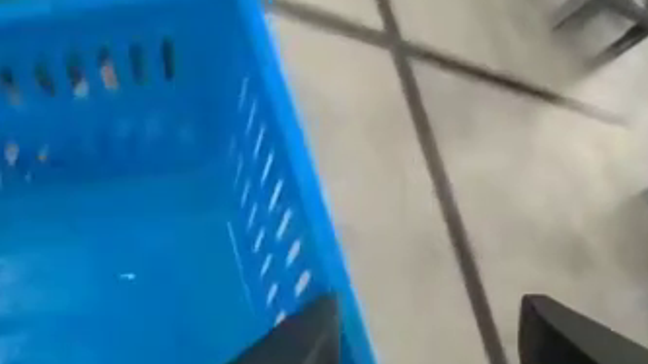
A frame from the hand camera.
Question: How far from the camera would you say the spot at (590, 8) is?
A. 1.007 m
B. 2.092 m
C. 0.484 m
D. 0.233 m
Answer: B.

Question: How far from the camera would you say the spot at (51, 111) is?
A. 0.362 m
B. 0.184 m
Answer: B.

Question: How far from the camera would you say the spot at (503, 45) is?
A. 4.023 m
B. 1.990 m
Answer: B.

Question: How far from the camera would you say the spot at (508, 129) is?
A. 6.398 m
B. 12.118 m
C. 3.378 m
D. 1.784 m
Answer: D.

Question: How far from the camera would you say the spot at (172, 351) is?
A. 0.571 m
B. 0.394 m
C. 0.189 m
D. 0.273 m
Answer: C.

Question: How far from the camera would you say the spot at (162, 53) is?
A. 0.648 m
B. 0.092 m
C. 0.338 m
D. 0.177 m
Answer: D.

